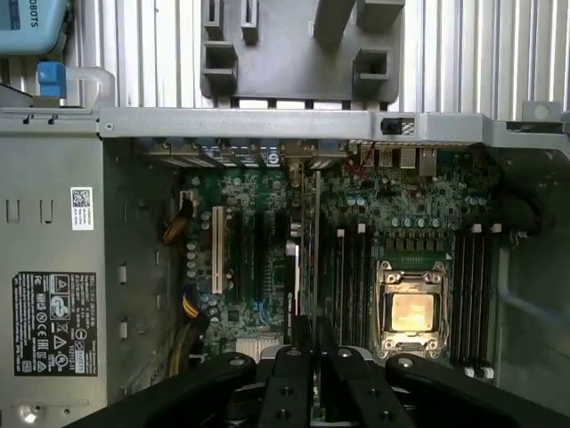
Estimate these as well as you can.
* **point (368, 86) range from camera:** 13.6 in
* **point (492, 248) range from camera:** 14.1 in
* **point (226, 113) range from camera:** 7.8 in
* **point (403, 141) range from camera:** 8.0 in
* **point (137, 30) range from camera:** 14.2 in
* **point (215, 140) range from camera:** 9.2 in
